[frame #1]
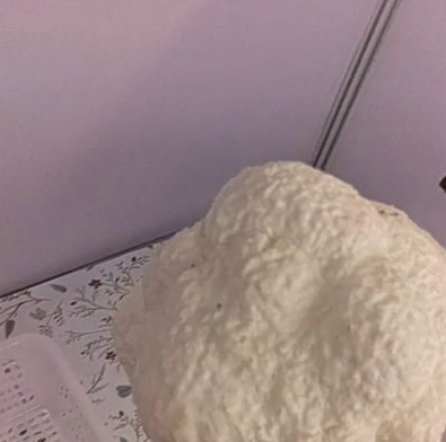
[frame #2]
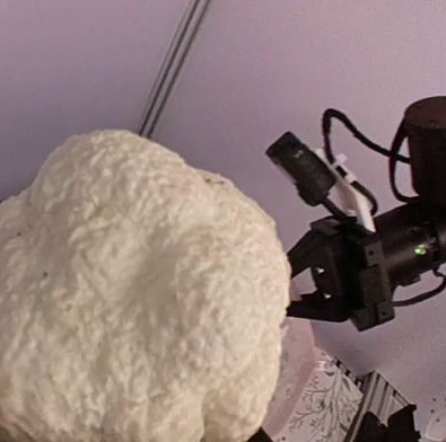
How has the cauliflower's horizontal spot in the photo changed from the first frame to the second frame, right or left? left
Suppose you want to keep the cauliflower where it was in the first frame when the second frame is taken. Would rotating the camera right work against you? yes
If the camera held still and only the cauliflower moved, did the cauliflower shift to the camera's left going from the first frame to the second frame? yes
